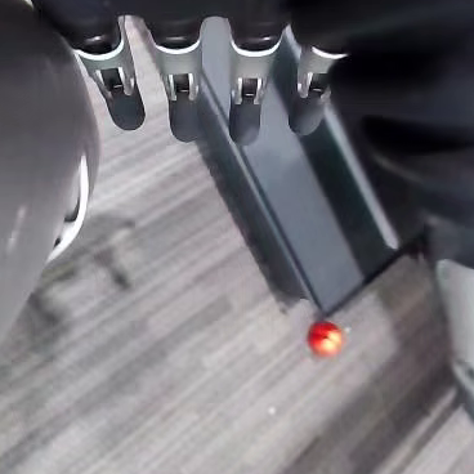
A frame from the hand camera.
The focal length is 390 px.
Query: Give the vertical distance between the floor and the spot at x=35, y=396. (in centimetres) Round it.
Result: The spot at x=35, y=396 is 0 centimetres above the floor.
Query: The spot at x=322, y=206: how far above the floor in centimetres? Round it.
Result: Relative to the floor, the height of the spot at x=322, y=206 is 14 centimetres.
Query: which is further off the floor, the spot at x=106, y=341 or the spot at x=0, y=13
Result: Of the spot at x=106, y=341 and the spot at x=0, y=13, the spot at x=0, y=13 is higher.
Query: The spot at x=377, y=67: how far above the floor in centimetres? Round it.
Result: Measured up from the floor, the spot at x=377, y=67 is at 56 centimetres.
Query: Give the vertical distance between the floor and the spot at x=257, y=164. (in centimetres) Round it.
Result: Relative to the floor, the height of the spot at x=257, y=164 is 13 centimetres.
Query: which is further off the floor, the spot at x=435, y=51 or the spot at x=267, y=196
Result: The one that's higher is the spot at x=435, y=51.
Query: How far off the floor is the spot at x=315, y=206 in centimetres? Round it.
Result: The spot at x=315, y=206 is 14 centimetres above the floor.
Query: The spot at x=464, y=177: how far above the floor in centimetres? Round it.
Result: The spot at x=464, y=177 is 56 centimetres above the floor.
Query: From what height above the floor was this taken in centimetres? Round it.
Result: The lens's height over the floor is 61 centimetres.
